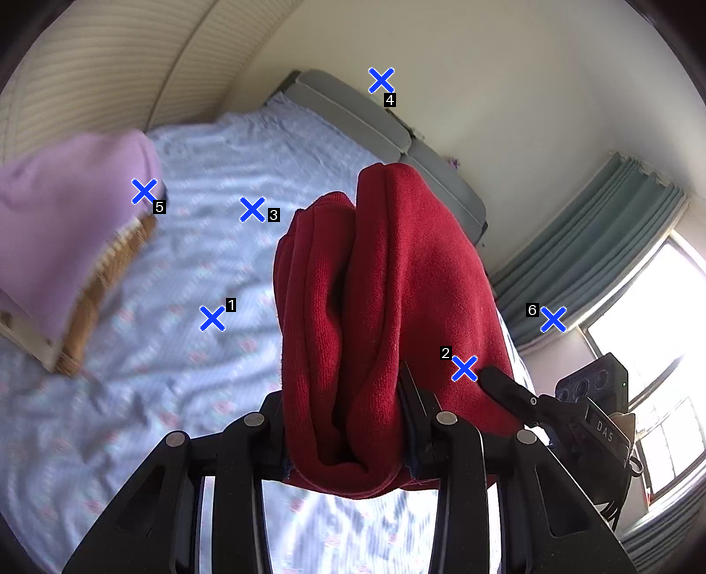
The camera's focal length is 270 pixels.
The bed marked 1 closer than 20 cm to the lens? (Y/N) N.
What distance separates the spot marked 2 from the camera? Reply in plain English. The spot marked 2 appears at a camera distance of 12.1 cm.
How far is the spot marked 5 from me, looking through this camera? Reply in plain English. The camera sees the spot marked 5 at a depth of 19.6 cm.
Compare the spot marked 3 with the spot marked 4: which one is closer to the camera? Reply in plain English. From the camera's viewpoint, the closer of the spot marked 3 and the spot marked 4 is the spot marked 3.
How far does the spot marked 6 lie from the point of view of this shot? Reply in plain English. The camera is separated from the spot marked 6 by 165.4 cm.
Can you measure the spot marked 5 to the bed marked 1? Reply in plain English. A straight line from the spot marked 5 to the bed marked 1 would be 17.0 cm long.
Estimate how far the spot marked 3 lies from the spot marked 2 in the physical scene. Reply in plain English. The distance separating the spot marked 2 and the spot marked 3 is roughly 48.3 cm.
